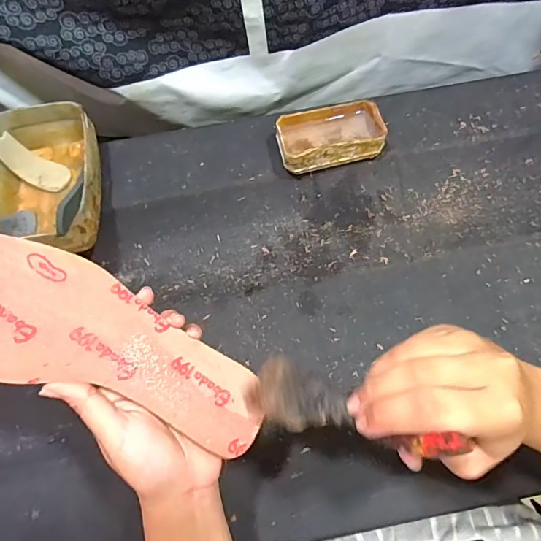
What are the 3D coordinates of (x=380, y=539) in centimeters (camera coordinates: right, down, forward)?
(9.4, 22.4, 39.1)

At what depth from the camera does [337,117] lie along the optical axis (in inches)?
20.51

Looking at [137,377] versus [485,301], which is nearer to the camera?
[137,377]

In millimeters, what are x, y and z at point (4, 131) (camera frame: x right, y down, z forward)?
(-317, -169, 504)

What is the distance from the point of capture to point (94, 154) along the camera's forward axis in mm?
492

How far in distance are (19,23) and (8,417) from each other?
0.49m

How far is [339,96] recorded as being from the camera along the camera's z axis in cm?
79.6

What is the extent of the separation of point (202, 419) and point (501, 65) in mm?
831

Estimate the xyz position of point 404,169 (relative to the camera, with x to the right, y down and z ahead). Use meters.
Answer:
(0.169, -0.130, 0.519)

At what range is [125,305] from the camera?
304mm

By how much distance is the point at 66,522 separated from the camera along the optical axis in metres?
0.43

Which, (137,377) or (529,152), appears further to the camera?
(529,152)

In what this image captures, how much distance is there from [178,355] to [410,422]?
0.17 metres

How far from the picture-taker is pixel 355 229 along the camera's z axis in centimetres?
51.8

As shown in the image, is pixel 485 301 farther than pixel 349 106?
No

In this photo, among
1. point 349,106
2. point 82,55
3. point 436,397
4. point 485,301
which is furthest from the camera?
point 82,55

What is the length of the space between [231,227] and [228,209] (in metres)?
0.02

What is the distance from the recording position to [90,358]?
0.951 ft

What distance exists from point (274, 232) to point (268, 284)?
77 mm

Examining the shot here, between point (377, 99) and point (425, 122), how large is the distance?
2.72 inches

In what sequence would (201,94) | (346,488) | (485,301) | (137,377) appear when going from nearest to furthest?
(137,377), (346,488), (485,301), (201,94)

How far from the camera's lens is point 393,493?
1.320 ft

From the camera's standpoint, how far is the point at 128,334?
0.30 metres
